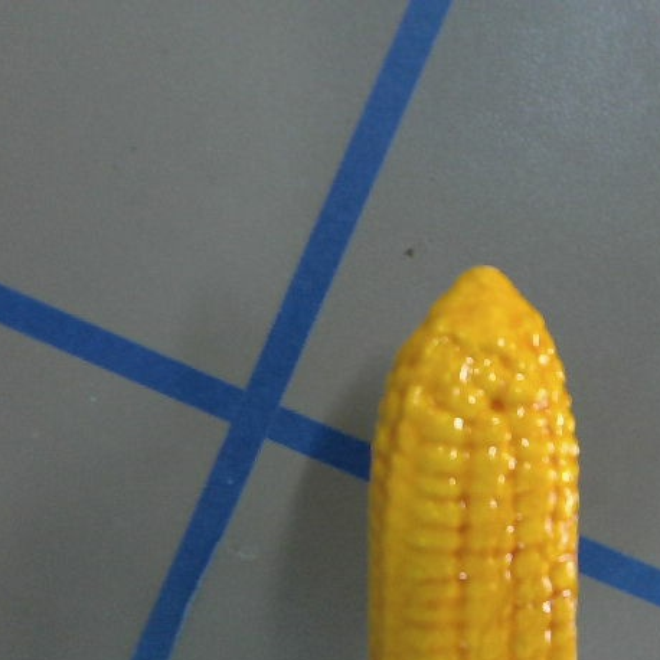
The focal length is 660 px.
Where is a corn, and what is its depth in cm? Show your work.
Location: (474, 483)
Edge pixels: (372, 479), (577, 479)
Size in the image = 577 − 372 = 205 px
Real size ≈ 4.0 cm
Distance from the camera = focal length × real size / size in the image = 660 × 4.0 / 205 = 12.9 cm
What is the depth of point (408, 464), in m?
0.12
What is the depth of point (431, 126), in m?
0.17
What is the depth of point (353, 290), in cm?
17.8
